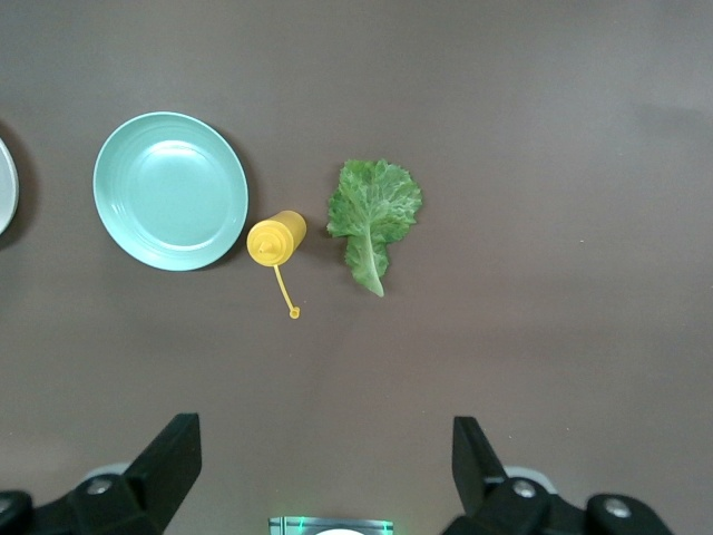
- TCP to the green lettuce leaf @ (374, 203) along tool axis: 399 millimetres.
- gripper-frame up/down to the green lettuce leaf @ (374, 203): 98 millimetres up.
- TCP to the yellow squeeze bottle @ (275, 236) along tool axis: 272 millimetres.
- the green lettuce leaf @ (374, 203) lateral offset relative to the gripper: 34 millimetres right.
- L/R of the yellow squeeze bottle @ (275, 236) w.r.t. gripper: Left.
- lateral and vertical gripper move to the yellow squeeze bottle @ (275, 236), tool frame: 69 millimetres left; 61 millimetres up.
